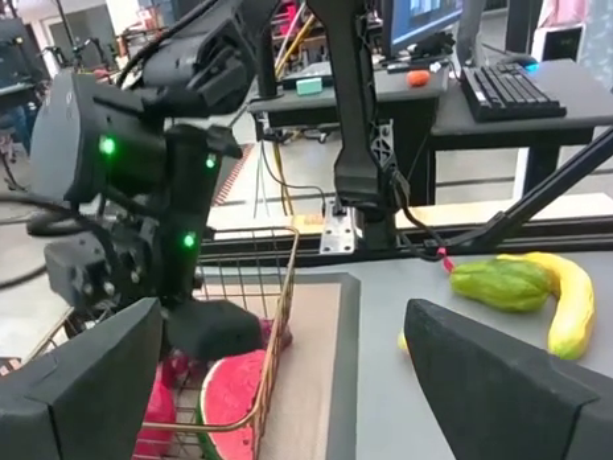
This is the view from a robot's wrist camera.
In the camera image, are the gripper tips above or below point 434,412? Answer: In the camera image, the gripper tips are above point 434,412.
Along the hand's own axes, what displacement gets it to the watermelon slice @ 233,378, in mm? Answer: Shift 26 mm to the left, 231 mm down and 274 mm forward.
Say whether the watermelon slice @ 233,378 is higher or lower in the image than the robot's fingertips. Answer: In the image, the watermelon slice @ 233,378 appears lower than the robot's fingertips.
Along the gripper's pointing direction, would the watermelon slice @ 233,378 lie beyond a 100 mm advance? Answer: yes
